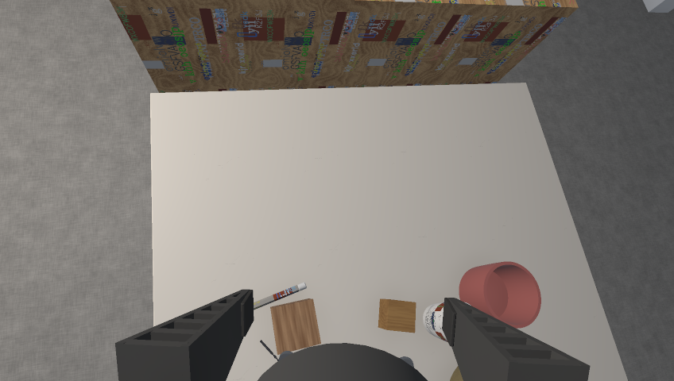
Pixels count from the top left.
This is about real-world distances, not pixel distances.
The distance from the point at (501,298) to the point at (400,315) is 20.8 cm.
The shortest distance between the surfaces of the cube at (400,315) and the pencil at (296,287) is 12.3 cm.
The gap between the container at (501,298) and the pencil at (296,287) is 26.4 cm.
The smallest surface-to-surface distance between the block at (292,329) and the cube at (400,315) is 10.2 cm.
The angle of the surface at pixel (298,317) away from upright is 90°.
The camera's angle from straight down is 20°.
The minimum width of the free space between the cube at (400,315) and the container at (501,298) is 9.8 cm.
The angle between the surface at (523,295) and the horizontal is 89°.
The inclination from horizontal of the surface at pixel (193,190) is 0°.
